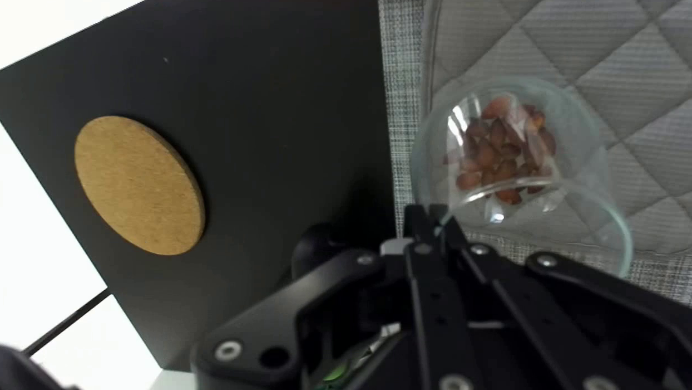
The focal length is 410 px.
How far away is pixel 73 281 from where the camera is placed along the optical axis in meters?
0.953

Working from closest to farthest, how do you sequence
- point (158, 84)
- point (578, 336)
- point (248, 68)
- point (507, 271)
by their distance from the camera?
point (578, 336) < point (507, 271) < point (248, 68) < point (158, 84)

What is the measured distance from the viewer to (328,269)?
11.8cm

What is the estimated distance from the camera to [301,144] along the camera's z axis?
1.263ft

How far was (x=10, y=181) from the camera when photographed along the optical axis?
74.8 centimetres

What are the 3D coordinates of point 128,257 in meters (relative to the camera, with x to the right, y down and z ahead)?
(-0.307, 0.088, 0.583)

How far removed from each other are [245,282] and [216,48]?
11.12 inches

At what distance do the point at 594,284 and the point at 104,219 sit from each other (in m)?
0.583

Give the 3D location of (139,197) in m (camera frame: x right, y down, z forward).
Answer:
(-0.248, 0.003, 0.496)

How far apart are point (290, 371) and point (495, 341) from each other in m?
0.047

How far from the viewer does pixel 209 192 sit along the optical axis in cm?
46.1

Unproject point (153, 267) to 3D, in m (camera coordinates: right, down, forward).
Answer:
(-0.268, 0.101, 0.573)

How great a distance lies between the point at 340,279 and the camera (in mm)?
114

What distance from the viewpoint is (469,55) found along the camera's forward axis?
0.938ft

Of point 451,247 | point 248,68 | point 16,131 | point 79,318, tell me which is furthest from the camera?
point 79,318

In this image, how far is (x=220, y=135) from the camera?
0.416 meters

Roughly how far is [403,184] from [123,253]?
1.436 ft

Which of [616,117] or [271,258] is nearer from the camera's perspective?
[616,117]

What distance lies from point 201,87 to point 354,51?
0.164m

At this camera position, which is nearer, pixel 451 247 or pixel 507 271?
pixel 507 271

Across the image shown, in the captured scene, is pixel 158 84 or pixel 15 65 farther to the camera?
pixel 15 65

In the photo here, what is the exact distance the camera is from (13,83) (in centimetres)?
49.9

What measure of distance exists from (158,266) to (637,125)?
560 millimetres
